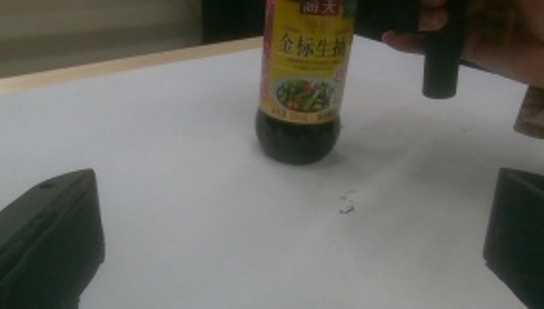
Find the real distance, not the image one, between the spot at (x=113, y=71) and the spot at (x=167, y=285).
376 mm
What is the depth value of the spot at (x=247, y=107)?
403 mm
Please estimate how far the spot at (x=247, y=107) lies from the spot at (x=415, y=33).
180 mm
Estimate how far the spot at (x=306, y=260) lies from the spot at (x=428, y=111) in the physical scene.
278 mm
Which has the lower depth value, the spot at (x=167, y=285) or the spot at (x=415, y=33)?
The spot at (x=167, y=285)
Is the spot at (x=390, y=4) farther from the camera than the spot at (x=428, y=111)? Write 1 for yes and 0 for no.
0
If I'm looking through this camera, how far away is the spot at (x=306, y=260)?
228 mm
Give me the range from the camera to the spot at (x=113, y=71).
506 mm
